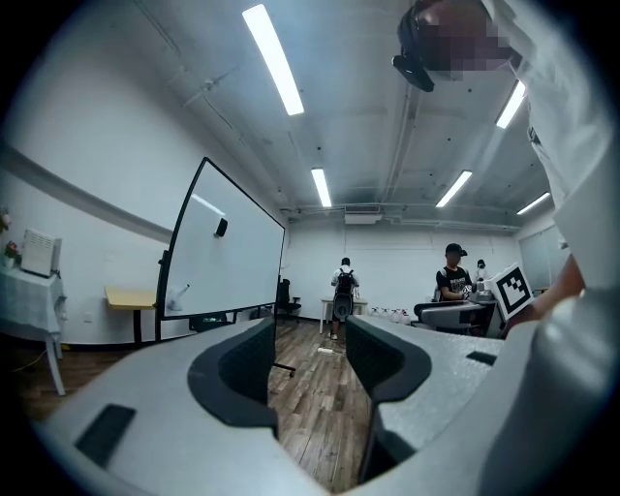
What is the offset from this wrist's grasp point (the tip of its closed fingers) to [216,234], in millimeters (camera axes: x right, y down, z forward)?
(-613, -127, 722)

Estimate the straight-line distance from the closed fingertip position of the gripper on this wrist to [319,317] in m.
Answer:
4.27

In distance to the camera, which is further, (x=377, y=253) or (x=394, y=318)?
(x=377, y=253)

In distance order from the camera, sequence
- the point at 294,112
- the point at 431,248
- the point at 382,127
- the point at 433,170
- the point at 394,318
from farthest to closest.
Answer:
the point at 431,248 > the point at 394,318 > the point at 433,170 > the point at 382,127 > the point at 294,112

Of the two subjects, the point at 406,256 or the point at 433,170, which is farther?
the point at 406,256

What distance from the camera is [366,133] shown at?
199.8cm

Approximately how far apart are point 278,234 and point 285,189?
227.4 centimetres

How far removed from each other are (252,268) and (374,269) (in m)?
3.59

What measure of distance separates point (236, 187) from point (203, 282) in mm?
707

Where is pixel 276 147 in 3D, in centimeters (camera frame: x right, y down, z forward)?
(-65.6, -183.3, 237.3)

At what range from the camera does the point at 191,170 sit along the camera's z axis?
5.142ft

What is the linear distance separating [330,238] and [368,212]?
139.4cm

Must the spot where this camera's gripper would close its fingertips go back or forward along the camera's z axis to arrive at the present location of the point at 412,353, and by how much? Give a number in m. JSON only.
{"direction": "back", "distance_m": 0.063}

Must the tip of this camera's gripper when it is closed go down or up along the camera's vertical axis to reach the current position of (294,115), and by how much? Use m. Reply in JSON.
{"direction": "up", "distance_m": 2.052}

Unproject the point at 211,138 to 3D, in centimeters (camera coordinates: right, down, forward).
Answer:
(-161.3, -174.8, 175.7)

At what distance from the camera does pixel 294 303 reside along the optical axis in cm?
396.6

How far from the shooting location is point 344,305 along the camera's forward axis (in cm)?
264.7

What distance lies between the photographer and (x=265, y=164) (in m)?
2.63

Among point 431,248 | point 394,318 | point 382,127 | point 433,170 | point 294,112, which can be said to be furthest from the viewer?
point 431,248

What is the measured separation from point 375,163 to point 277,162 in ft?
6.58

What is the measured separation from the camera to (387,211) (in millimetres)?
3850

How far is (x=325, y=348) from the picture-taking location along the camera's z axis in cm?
221.1

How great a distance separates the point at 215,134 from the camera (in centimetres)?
175.5

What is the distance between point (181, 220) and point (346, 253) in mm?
4012

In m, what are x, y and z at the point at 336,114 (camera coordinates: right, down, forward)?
(0.368, -1.980, 1.742)

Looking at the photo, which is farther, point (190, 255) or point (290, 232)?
point (290, 232)

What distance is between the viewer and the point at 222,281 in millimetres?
881
